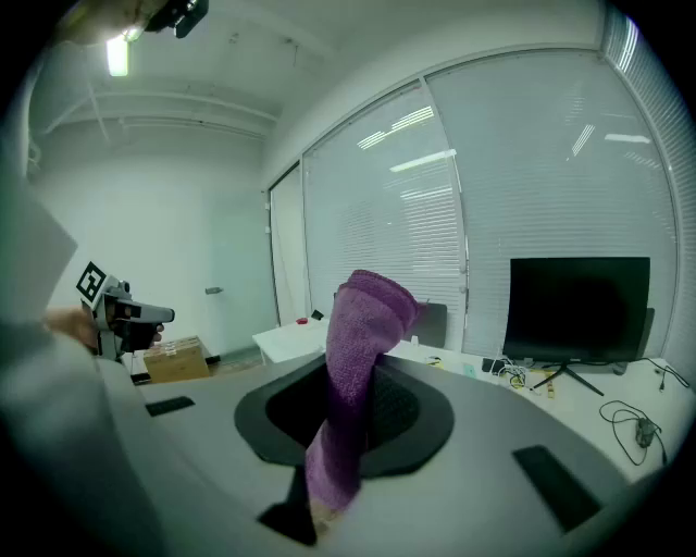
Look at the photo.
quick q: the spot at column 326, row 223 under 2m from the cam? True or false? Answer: true
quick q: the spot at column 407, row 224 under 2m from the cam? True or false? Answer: true
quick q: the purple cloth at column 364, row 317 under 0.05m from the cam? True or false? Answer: false
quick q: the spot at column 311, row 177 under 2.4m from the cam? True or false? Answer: true
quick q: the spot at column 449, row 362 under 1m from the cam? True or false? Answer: true
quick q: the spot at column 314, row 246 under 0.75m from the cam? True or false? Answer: false
